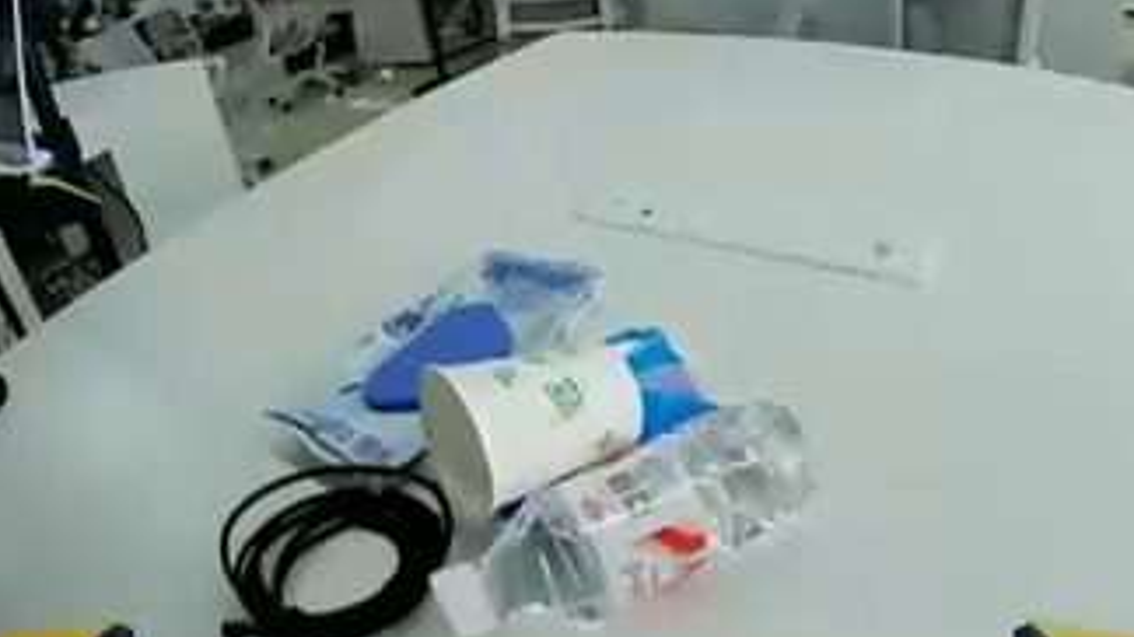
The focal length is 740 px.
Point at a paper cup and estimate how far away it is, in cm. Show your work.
Pixel: (512, 425)
Opposite edges: (526, 359), (542, 484)
Span in pixels = √((542 − 526)² + (484 − 359)²) = 126 px
Physical span ≈ 5.5 cm
Depth = focal length × physical span ÷ span in pixels = 740 × 5.5 ÷ 126 = 32.3 cm
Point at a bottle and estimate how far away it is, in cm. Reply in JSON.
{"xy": [628, 530], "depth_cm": 29.3}
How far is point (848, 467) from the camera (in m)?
0.366
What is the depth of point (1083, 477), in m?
0.320
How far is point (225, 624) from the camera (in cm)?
32.4
